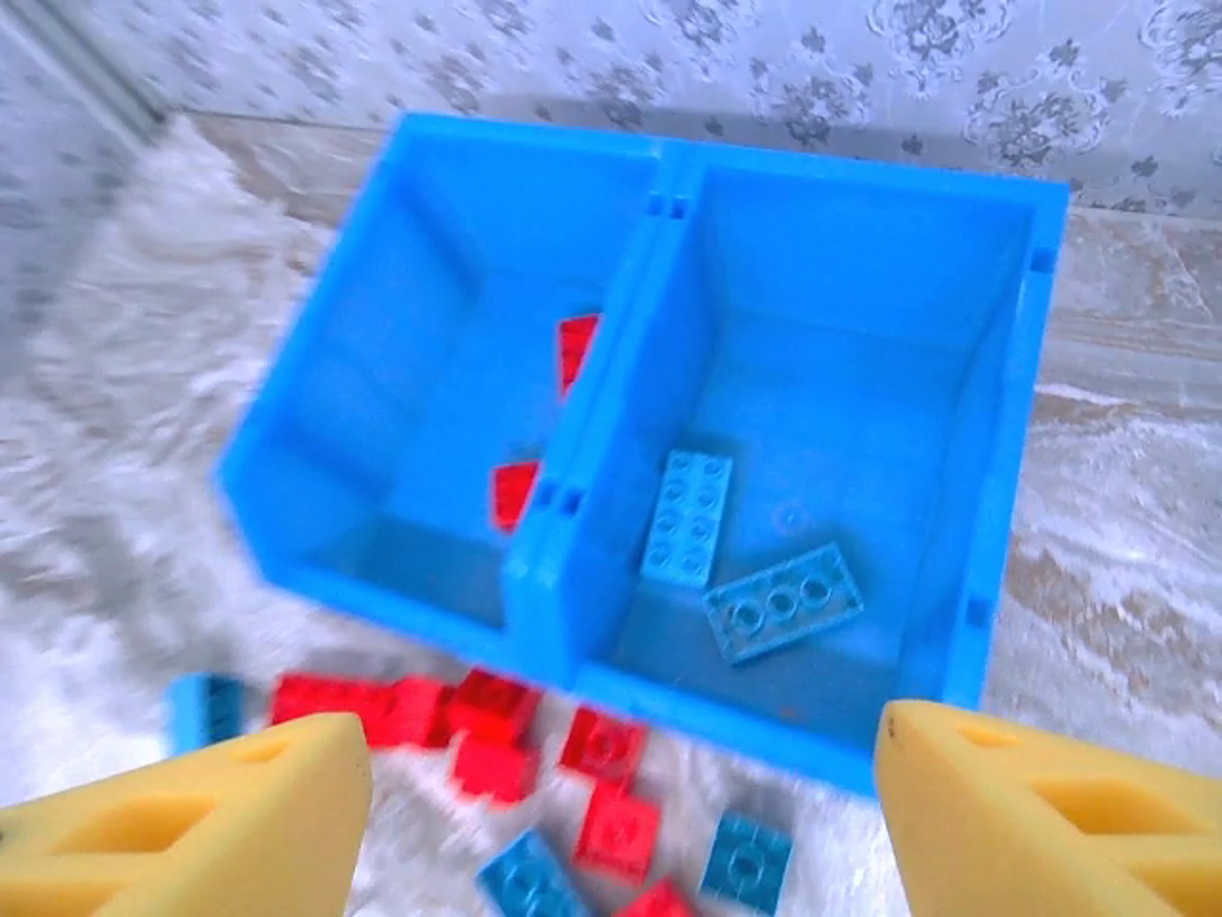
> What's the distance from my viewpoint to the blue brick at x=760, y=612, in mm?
335 mm from the camera.
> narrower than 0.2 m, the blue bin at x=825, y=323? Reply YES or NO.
NO
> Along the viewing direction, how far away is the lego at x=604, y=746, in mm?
Around 332 mm.
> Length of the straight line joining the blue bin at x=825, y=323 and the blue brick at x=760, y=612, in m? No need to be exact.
Somewhere around 0.16 m.
